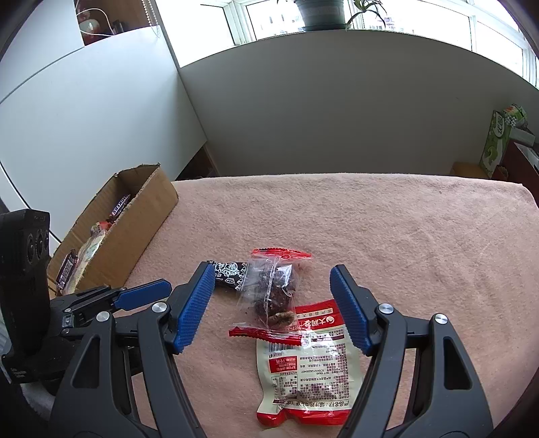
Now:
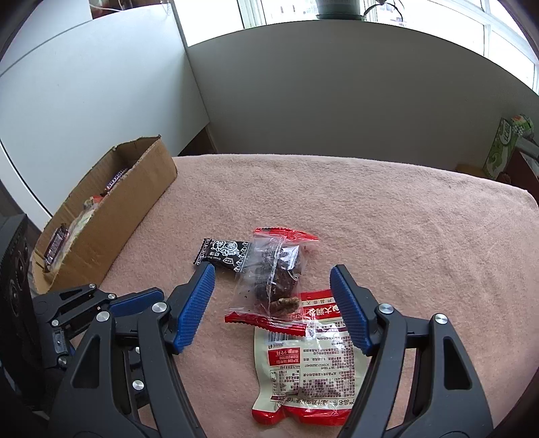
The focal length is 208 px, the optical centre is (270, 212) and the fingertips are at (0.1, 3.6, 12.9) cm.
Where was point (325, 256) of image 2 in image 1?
[318, 271]
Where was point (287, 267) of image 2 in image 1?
[282, 284]
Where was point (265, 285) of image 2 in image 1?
[262, 302]
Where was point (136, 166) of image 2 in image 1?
[139, 195]
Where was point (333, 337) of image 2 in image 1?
[327, 345]
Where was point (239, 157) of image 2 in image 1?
[236, 180]
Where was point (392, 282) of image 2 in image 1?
[383, 292]
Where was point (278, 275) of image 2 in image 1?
[273, 293]
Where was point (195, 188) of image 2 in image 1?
[196, 213]
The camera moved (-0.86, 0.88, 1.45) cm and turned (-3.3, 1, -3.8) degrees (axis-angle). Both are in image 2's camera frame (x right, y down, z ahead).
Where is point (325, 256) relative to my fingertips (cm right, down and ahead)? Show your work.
Match in image 1: (318, 271)
Lens distortion: small
With the camera's turn undone = (318, 271) rotated by (3.3, -1, 3.8) degrees = (310, 261)
Disparity in x = 310 - 325 = -15 px
Pixels from centre = 310 - 270 = 40 px
Depth = (focal length * move right - pixels from centre * move ahead) / disparity = (208 * (-0.86) - 40 * 1.45) / (-15) = (-178.88 - 58) / (-15) = -236.88 / (-15) = 15.8 cm
Right of the camera: about 4.3 cm
Down from the camera: about 3.5 cm
Offset = (right, down, depth) - fingertips = (4.3, 3.5, 15.8) - (0.1, 3.6, 12.9) = (4.2, -0.1, 2.9) cm
Would closing now pinch that exact spot? no
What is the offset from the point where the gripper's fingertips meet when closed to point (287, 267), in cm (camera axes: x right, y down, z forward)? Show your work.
Match in image 1: (282, 284)
Lens distortion: too large to triangulate
Depth by eye: about 13.1 cm
Right of the camera = (x - centre x) * depth / focal length = (287 - 270) * 13.1 / 208 = 1.1 cm
Down from the camera = (y - centre y) * depth / focal length = (267 - 212) * 13.1 / 208 = 3.5 cm
Offset = (right, down, depth) - fingertips = (1.1, 3.5, 13.1) - (0.1, 3.6, 12.9) = (1.0, -0.1, 0.2) cm
Would closing now pinch that exact spot? yes
